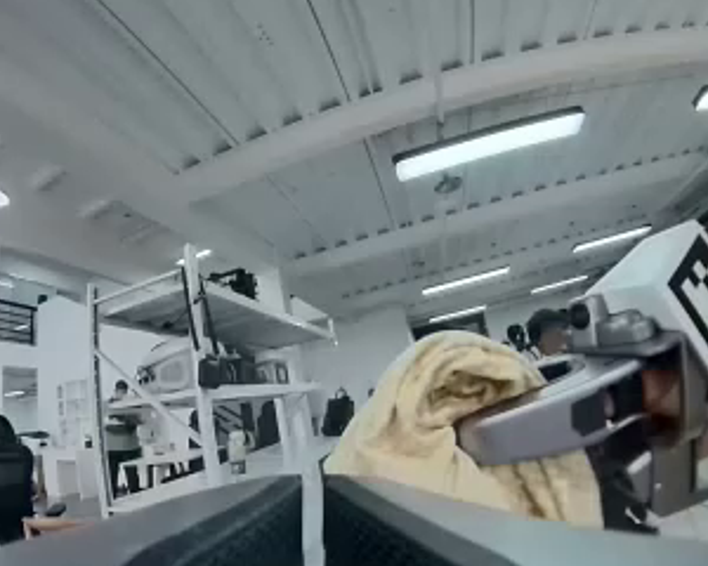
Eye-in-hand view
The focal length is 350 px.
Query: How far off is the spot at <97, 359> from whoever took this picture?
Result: From where the picture was taken, the spot at <97, 359> is about 1.293 m away.
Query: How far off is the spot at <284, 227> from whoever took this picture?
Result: From where the picture was taken, the spot at <284, 227> is about 3.216 m away.
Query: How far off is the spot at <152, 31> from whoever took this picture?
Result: From where the picture was taken, the spot at <152, 31> is about 1.202 m away.
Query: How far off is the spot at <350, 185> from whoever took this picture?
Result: From where the picture was taken, the spot at <350, 185> is about 2.804 m away.
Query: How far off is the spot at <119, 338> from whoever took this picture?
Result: From where the picture was taken, the spot at <119, 338> is about 4.764 m away.
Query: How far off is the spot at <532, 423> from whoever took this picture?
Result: From where the picture was taken, the spot at <532, 423> is about 0.164 m away.
